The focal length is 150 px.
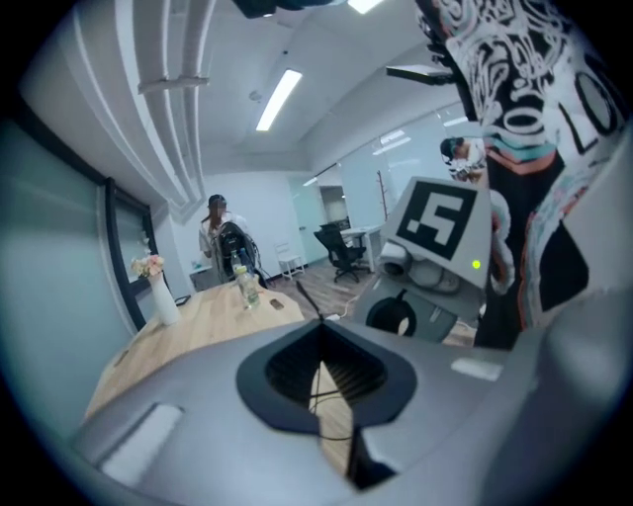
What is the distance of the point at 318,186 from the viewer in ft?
13.275

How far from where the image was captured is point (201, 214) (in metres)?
2.376

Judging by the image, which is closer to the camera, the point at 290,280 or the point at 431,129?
the point at 431,129

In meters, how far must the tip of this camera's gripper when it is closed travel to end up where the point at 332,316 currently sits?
1.664

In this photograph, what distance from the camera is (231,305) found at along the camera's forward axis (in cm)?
61.5

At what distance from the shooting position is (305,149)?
12.416 feet

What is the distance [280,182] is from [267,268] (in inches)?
81.55

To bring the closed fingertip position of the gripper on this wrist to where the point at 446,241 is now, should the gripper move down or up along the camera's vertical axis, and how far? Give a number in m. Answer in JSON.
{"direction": "up", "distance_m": 0.060}

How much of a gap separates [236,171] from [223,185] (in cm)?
44.6

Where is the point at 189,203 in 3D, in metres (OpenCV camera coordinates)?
(-2.423, -0.886, 2.214)

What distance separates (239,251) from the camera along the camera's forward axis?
1021 millimetres

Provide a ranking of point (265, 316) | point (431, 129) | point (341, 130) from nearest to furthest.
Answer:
1. point (265, 316)
2. point (431, 129)
3. point (341, 130)

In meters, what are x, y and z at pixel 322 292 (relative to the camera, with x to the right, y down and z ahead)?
(0.065, 0.658, 2.289)

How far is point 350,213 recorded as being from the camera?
334.3 centimetres

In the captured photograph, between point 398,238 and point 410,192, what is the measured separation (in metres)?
0.045

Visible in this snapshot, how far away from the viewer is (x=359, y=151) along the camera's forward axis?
8.650 feet

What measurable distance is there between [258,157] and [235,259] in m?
3.160

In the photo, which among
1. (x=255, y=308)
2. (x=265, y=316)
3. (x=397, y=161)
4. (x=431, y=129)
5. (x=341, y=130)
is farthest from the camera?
(x=341, y=130)

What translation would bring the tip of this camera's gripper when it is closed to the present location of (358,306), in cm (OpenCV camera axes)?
(3.5, 0.8, 4.4)

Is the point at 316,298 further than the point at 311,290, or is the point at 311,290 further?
the point at 311,290

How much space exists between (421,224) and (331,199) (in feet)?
13.051

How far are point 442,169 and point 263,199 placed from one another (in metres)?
3.412

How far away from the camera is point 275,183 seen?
3299mm

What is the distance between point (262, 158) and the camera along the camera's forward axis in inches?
121.65

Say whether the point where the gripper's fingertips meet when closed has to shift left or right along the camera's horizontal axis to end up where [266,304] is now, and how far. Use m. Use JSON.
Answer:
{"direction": "left", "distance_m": 0.224}

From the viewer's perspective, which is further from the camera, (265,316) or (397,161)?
(397,161)

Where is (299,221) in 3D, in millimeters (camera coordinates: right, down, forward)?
(-491, -713, 3678)
